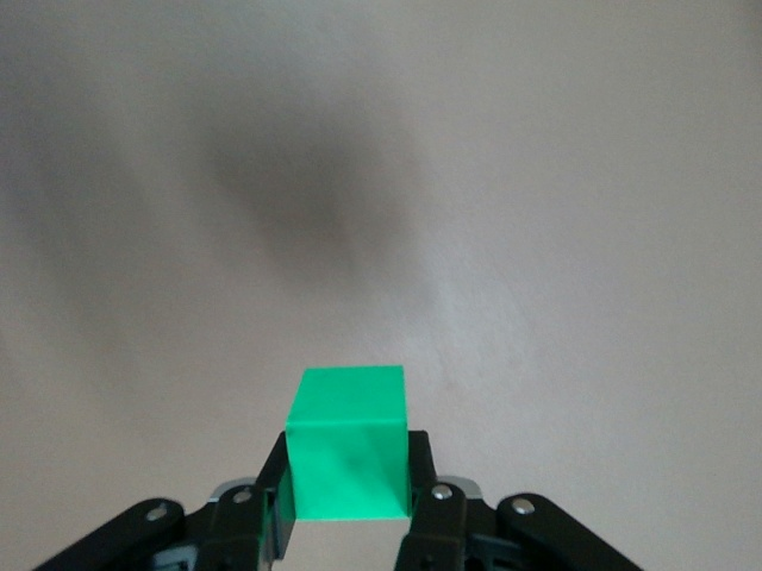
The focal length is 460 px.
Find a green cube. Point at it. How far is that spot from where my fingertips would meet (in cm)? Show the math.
Where the fingertips would meet: pixel (353, 455), depth ~ 16.4 cm
Green cube: pixel (348, 419), depth ~ 12.9 cm
Forward = object depth - fingertip depth = 12.9 - 16.4 = -3.5 cm
Right of the fingertips ~ 0.1 cm
Down from the fingertips ~ -2.3 cm
Distance = sqrt(forward**2 + right**2 + down**2) = sqrt((-3.5)**2 + 0.1**2 + (-2.3)**2) = 4.2 cm
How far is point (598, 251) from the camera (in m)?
0.302
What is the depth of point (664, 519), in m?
0.330
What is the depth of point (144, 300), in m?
0.311
